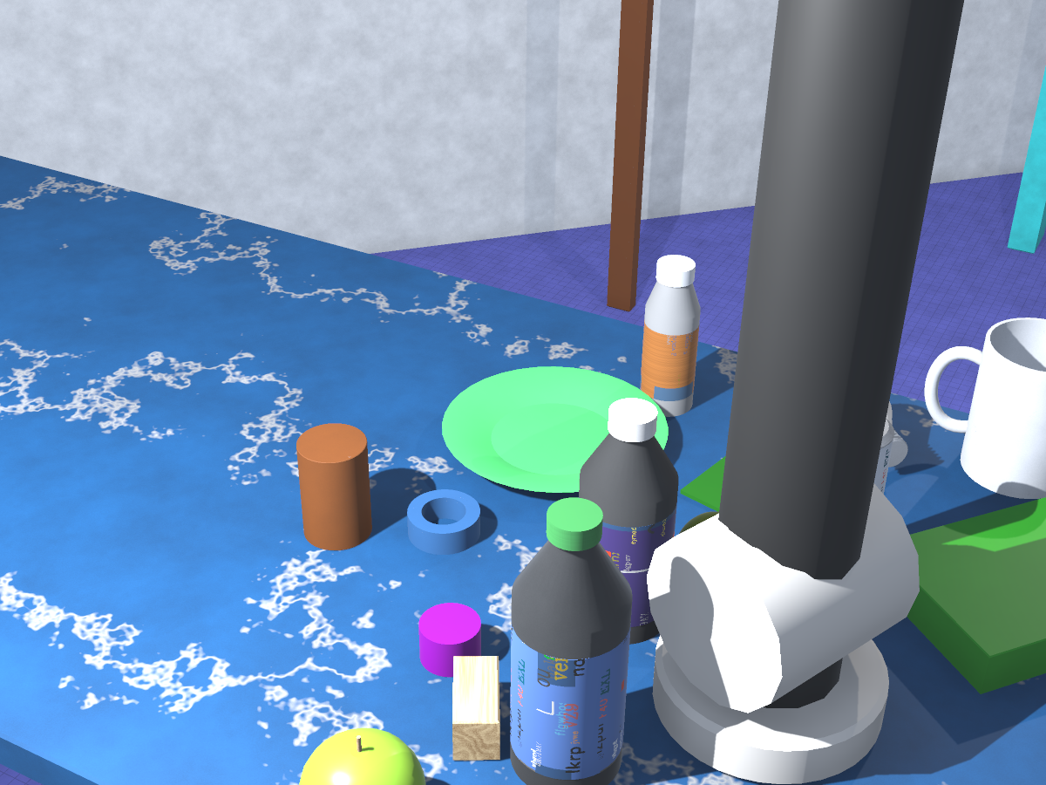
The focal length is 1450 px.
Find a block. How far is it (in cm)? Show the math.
Position in the image: (476, 708)
Edge pixels: (476, 656), (476, 759)
Size in the image = 759 - 656 = 103 px
Actual size ≈ 6.3 cm
Distance = focal length × actual size / size in the image = 1450 × 6.3 / 103 = 88.7 cm
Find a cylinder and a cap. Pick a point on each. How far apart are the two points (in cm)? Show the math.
Cylinder: at (335, 486), depth ≈ 99.9 cm
Cap: at (448, 637), depth ≈ 91.3 cm
Offset across the image ≈ 12.2 cm
Depth offset = 99.9 - 91.3 = 8.6 cm
Distance = √(offset across the image² + depth offset²) = √(12.2² + 8.6²) = 14.9 cm
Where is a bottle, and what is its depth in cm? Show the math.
Position in the image: (569, 654)
Edge pixels: (511, 639), (628, 643)
Size in the image = √((628 - 511)² + (643 - 639)²) = 117 px
Actual size ≈ 6.5 cm
Distance = focal length × actual size / size in the image = 1450 × 6.5 / 117 = 80.6 cm
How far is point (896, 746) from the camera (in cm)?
87.7
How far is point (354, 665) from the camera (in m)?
0.931
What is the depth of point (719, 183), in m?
3.555
